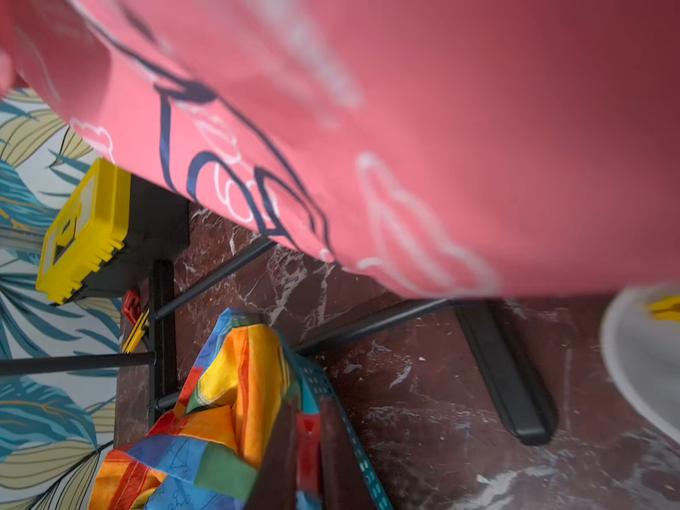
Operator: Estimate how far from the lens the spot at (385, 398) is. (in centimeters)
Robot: 32.4 cm from the camera.
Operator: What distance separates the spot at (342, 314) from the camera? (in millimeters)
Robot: Around 370 mm.
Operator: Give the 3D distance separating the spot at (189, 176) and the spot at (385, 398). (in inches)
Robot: They're about 11.3 in apart.
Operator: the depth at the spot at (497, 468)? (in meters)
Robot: It's 0.268 m away.
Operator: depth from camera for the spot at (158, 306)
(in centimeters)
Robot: Approximately 55.3 cm.
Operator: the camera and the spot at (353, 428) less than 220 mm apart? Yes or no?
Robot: no
